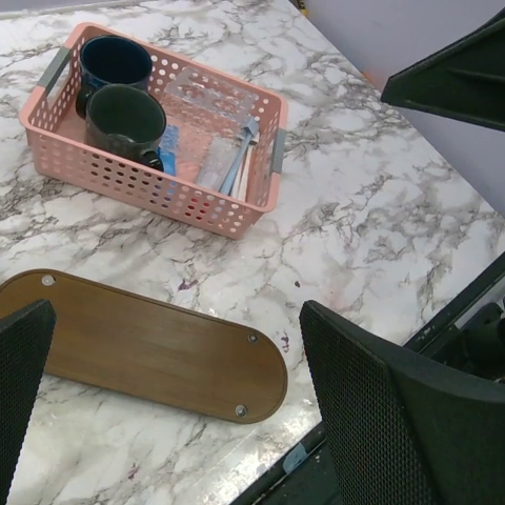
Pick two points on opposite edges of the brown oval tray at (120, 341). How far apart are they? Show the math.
True size ≈ 9.8 cm
Opposite edges: (124, 392), (151, 299)
Apparent size = √((151 − 124)² + (392 − 299)²) = 97 px
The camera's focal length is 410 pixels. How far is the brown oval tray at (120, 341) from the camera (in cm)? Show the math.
Depth = focal length × true size / apparent size = 410 × 9.8 / 97 = 41.4 cm
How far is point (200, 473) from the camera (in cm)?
39.5
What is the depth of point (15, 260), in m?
0.443
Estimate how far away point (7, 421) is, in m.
0.114
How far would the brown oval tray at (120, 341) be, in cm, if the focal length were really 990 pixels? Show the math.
Depth = focal length × true size / apparent size = 990 × 9.8 / 97 = 100.0 cm
